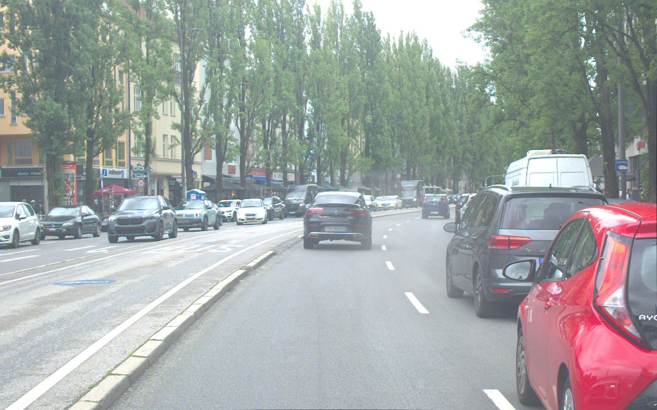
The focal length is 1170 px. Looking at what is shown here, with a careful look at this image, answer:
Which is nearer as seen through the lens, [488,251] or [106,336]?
[106,336]

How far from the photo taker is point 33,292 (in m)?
16.8

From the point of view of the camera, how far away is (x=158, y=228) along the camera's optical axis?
4051 cm

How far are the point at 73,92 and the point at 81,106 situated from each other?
2013 mm

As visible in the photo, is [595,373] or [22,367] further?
[22,367]

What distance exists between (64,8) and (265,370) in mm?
60729

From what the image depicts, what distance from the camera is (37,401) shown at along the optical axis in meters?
7.85

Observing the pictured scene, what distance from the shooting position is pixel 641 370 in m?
5.48

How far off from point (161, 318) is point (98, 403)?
5.24 meters

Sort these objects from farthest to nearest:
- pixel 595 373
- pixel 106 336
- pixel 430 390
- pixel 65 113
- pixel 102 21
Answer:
pixel 102 21
pixel 65 113
pixel 106 336
pixel 430 390
pixel 595 373

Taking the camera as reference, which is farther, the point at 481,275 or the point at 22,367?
the point at 481,275

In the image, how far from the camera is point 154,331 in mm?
11780

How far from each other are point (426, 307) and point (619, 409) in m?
10.4

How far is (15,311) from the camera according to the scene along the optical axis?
45.8 feet

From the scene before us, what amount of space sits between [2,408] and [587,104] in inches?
1790

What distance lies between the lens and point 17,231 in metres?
38.5

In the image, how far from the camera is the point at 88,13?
221ft

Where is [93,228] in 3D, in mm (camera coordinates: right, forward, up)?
(-9485, 47726, -1122)

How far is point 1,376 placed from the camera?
8.95m

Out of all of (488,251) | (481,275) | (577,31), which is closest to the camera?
(488,251)

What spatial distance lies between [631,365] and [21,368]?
18.2 ft

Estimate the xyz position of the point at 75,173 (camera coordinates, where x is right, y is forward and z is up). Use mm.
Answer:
(-14589, 68162, 1595)

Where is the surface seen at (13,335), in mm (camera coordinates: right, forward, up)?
(-3065, 11498, -1315)
